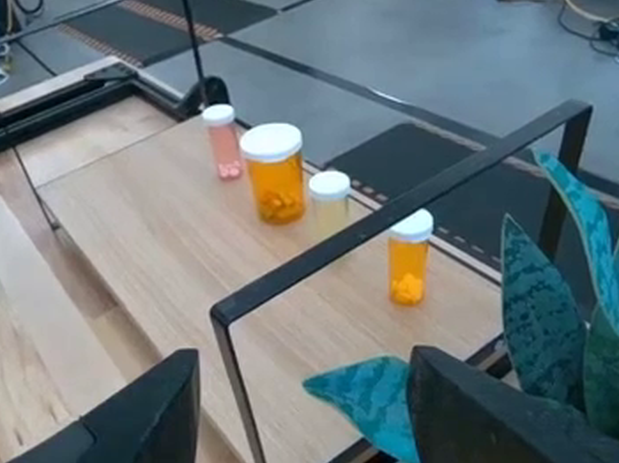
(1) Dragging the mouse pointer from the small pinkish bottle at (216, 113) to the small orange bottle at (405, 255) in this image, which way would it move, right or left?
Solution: Right.
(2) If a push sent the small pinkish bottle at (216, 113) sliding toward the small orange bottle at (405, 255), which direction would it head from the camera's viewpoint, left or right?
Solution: Right.
